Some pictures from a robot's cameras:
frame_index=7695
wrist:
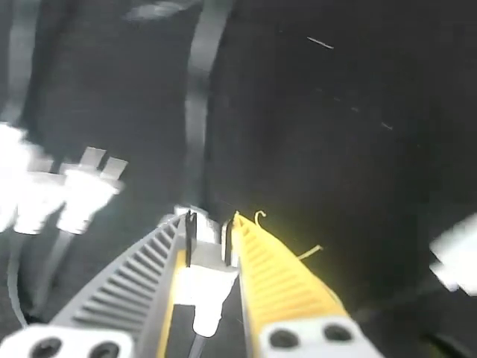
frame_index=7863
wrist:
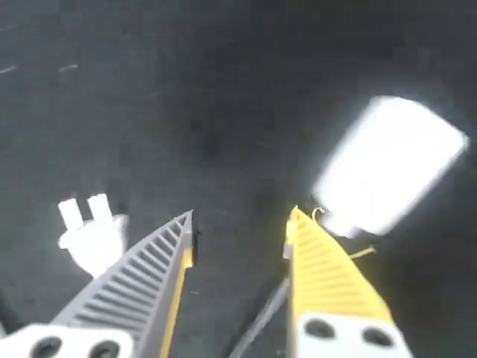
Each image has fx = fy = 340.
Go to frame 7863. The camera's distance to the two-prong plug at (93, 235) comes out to 0.16 m.
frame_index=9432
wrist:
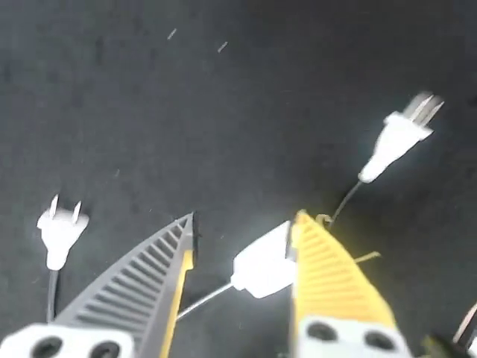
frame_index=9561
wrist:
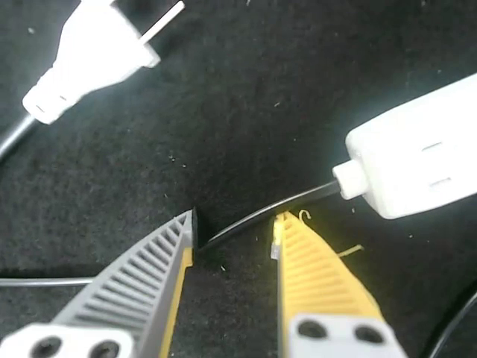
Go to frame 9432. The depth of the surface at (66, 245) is 0.21 m.
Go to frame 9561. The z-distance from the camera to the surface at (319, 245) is 0.10 m.
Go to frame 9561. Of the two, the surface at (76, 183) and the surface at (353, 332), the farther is the surface at (76, 183).
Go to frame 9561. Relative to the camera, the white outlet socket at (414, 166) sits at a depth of 0.09 m.
